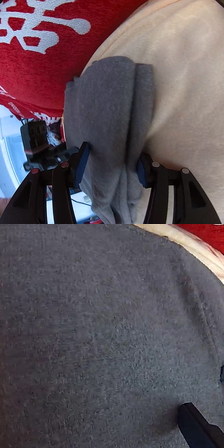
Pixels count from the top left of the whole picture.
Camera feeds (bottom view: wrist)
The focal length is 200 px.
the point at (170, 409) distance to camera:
11 cm.
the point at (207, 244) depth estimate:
24 cm.
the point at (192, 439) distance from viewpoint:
9 cm.
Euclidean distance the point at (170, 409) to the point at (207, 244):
24 cm.
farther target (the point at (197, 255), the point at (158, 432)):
The point at (197, 255).
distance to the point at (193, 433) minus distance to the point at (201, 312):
-7 cm.
